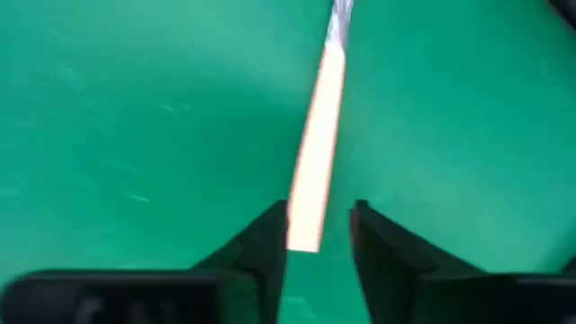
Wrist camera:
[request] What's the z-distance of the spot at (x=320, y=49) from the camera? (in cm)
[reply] Approx. 16 cm.
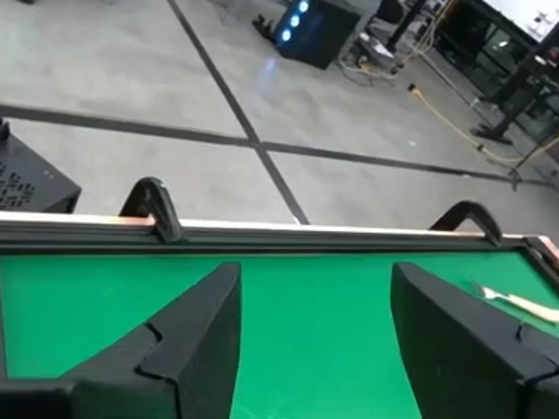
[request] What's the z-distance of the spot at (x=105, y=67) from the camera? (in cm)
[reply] Approx. 219 cm.
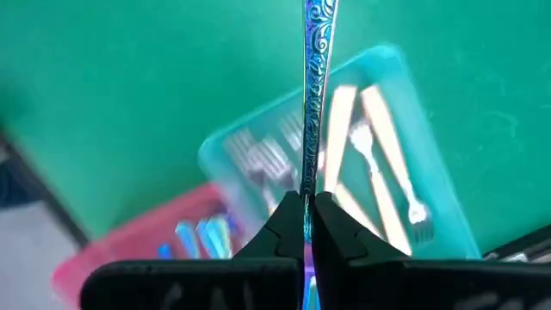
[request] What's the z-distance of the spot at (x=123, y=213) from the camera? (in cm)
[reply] Approx. 31 cm.
